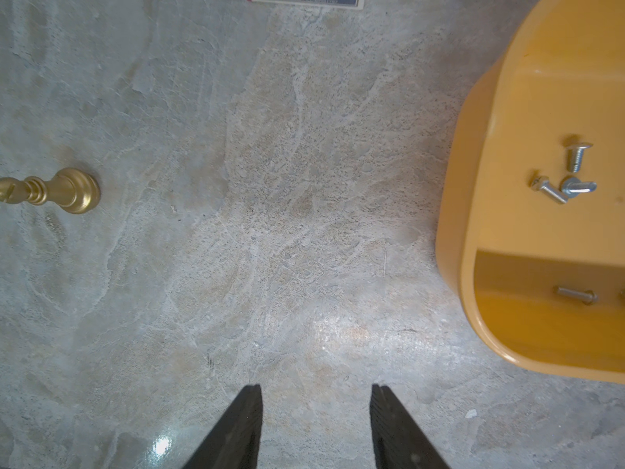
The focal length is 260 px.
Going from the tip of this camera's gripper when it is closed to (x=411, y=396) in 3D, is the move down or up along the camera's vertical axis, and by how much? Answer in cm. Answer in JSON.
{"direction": "down", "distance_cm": 6.3}

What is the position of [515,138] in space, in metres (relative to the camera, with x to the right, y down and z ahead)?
(0.126, -0.055, 0.162)

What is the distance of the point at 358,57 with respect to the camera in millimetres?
166

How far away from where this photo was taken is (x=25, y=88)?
0.184 metres

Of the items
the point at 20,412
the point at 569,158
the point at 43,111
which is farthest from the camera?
the point at 20,412

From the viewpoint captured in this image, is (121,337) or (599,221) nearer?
(599,221)

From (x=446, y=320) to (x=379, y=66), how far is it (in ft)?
0.545

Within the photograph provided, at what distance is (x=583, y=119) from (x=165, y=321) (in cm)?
30.7

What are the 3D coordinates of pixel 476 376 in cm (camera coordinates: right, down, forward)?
(12.3, 10.0, 18.9)

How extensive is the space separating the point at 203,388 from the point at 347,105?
8.86 inches

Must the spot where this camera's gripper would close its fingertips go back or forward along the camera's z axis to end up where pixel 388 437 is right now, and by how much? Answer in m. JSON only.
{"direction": "back", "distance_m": 0.024}

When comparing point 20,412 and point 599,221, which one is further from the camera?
point 20,412

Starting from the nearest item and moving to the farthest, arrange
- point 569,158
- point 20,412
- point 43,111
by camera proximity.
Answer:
1. point 569,158
2. point 43,111
3. point 20,412

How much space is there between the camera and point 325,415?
0.203 m

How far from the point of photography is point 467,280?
0.116 m

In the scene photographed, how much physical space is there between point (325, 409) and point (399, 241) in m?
0.136

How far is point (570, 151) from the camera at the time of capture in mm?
159

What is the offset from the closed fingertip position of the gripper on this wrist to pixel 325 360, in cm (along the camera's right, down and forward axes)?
(0.8, 3.6, 10.4)

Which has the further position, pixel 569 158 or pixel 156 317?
pixel 156 317

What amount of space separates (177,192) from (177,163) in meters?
0.019

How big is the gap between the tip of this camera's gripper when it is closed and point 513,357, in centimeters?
9.5

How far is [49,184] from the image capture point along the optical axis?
0.168m

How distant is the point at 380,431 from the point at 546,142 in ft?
0.606

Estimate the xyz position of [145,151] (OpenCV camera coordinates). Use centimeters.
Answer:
(-11.4, -5.3, 18.4)

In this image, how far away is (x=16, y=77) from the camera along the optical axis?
184 millimetres

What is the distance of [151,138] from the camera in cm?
18.3

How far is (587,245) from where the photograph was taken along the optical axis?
0.550 feet
